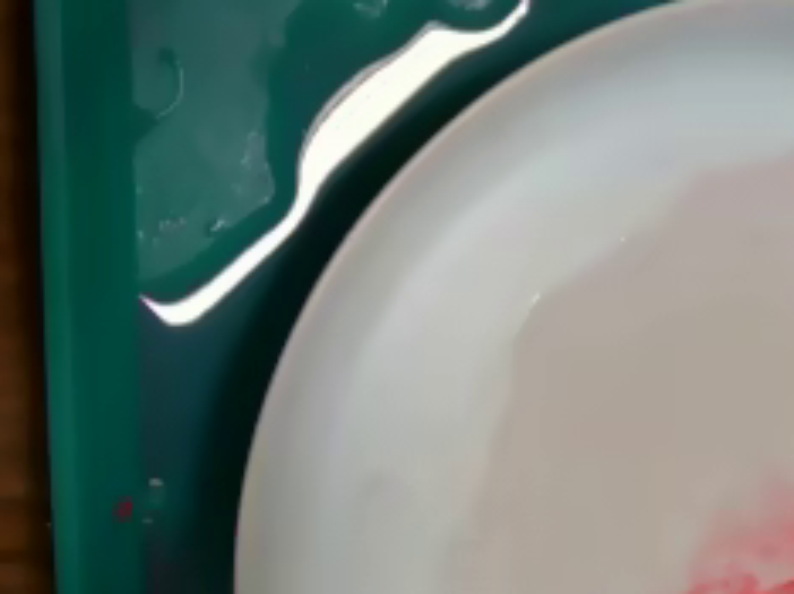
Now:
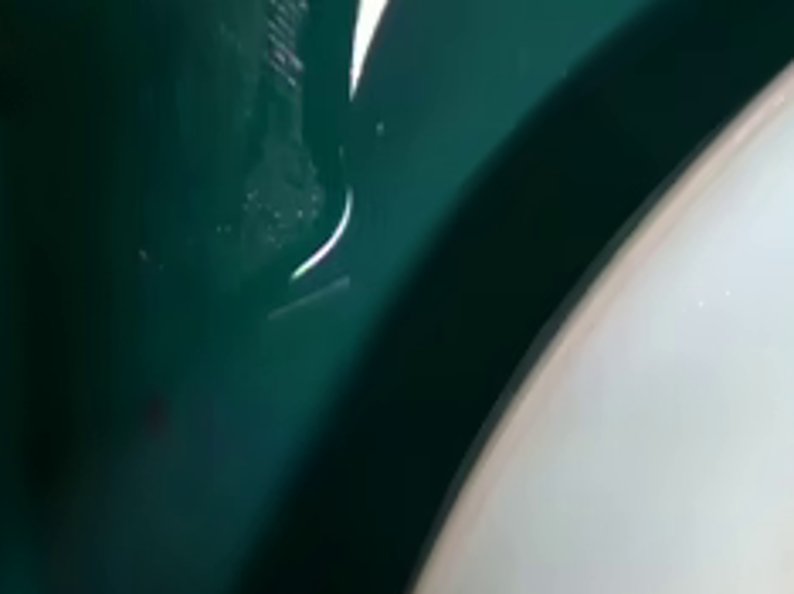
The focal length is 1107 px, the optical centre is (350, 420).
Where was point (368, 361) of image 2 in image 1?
[304, 267]
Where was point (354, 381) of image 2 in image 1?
[297, 277]
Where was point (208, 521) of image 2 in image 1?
[225, 343]
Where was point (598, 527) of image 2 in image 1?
[420, 359]
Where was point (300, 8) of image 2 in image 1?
[274, 102]
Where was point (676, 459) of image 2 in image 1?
[458, 325]
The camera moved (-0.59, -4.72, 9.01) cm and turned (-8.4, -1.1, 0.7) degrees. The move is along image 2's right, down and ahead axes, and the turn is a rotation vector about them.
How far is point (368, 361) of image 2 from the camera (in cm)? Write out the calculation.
In image 1: (304, 267)
Lens distortion: small
Corrected for the turn = (304, 267) rotated by (8.4, 1.1, -0.7) degrees = (321, 98)
Parallax in y = 98 - 361 = -263 px
Pixels from centre = 98 - 420 = -322 px
Depth = (focal length * move down - pixels from centre * move ahead) / parallax = (1107 * (-4.72) - (-322) * 9.01) / (-263) = (-5225.04 - (-2901.22)) / (-263) = -2323.82 / (-263) = 8.8 cm
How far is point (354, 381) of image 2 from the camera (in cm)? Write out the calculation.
In image 1: (297, 277)
Lens distortion: small
Corrected for the turn = (297, 277) rotated by (8.4, 1.1, -0.7) degrees = (314, 108)
Parallax in y = 108 - 381 = -273 px
Pixels from centre = 108 - 420 = -312 px
Depth = (focal length * move down - pixels from centre * move ahead) / parallax = (1107 * (-4.72) - (-312) * 9.01) / (-273) = (-5225.04 - (-2811.12)) / (-273) = -2413.92 / (-273) = 8.8 cm
